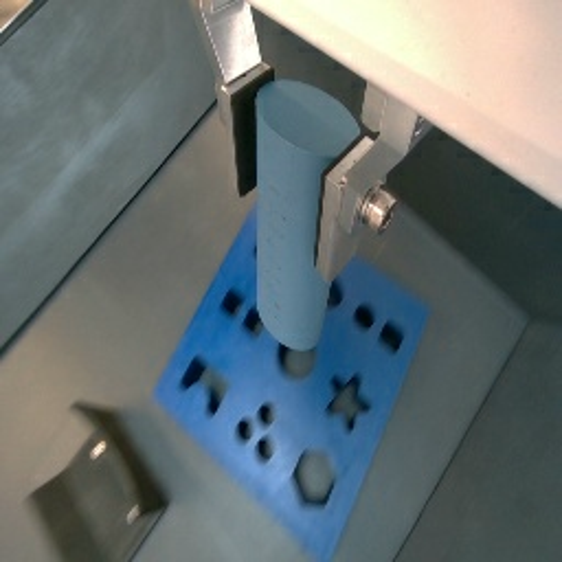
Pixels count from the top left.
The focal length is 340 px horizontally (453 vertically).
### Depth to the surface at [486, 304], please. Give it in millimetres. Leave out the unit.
419

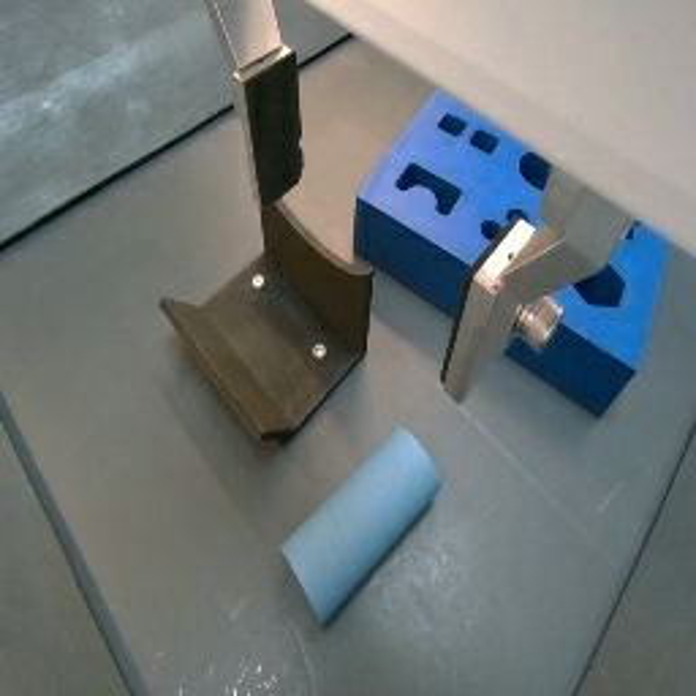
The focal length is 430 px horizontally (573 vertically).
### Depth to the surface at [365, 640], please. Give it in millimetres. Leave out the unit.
253

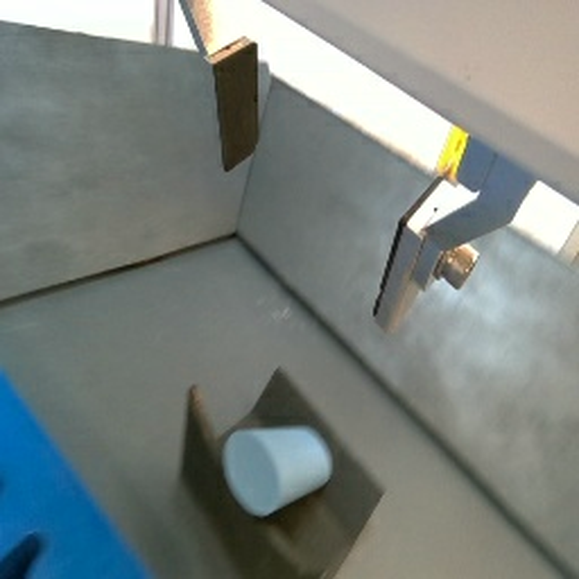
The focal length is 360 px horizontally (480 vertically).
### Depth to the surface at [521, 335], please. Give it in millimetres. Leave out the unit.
371

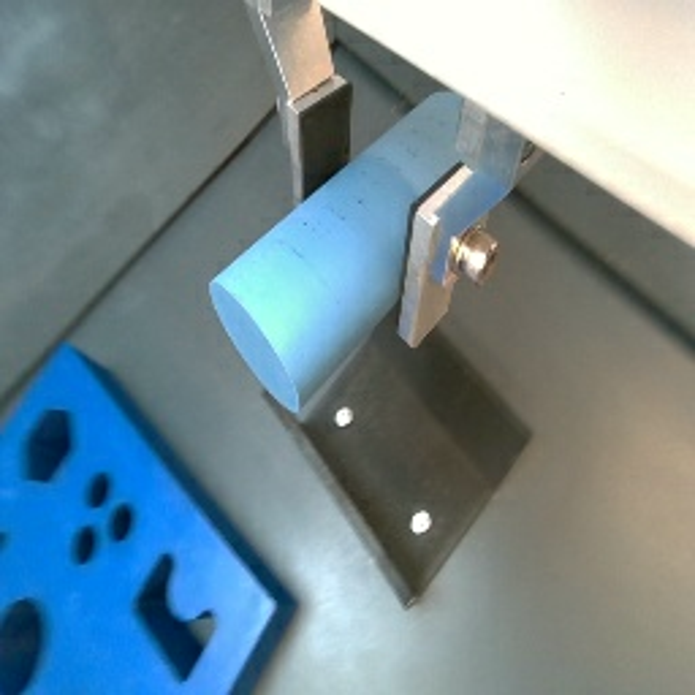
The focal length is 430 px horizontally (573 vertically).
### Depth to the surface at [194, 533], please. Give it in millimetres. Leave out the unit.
262

